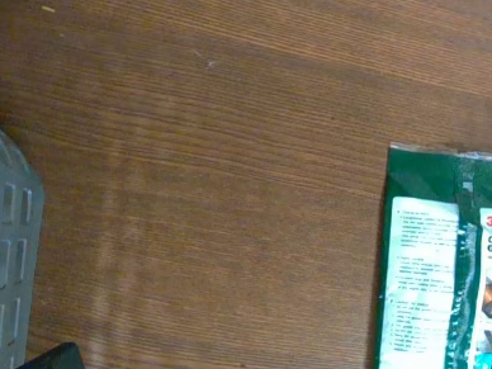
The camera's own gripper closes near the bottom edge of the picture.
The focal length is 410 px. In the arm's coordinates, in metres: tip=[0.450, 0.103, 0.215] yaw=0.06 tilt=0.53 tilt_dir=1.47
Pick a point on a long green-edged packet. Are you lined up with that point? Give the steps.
Long green-edged packet: at (469, 199)
Spot straight below the gripper: (262, 281)
Gap right in the image ≈ 0.162 m
Gap up in the image ≈ 0.065 m
Image right, in the arm's axes = (cos(yaw), sin(yaw)) = (cos(0.06), sin(0.06)) = (0.998, 0.060)
Image up, in the arm's axes = (-sin(yaw), cos(yaw)) = (-0.060, 0.998)
Move = gap right × image right + gap up × image up = 0.162 × (0.998, 0.060) + 0.065 × (-0.060, 0.998) = (0.158, 0.075) m
Goal = tip + move = (0.450, 0.103) + (0.158, 0.075) = (0.608, 0.178) m
Distance to move = √(0.158² + 0.075²) = 0.175 m
Lined up (within 0.02 m)? 0.175 ≥ 0.02, so no
